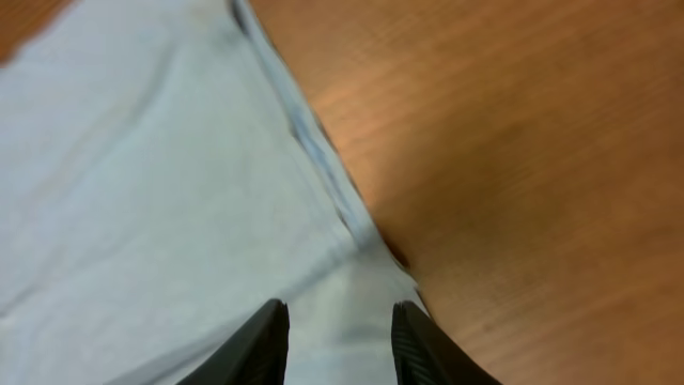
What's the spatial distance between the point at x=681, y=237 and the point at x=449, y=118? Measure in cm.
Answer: 14.6 cm
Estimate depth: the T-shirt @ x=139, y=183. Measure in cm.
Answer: 23.1 cm
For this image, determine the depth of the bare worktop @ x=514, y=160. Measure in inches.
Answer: 7.9 in
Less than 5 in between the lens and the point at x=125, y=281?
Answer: nope
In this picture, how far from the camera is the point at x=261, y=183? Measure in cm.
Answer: 22.0 cm
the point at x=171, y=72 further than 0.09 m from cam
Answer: yep
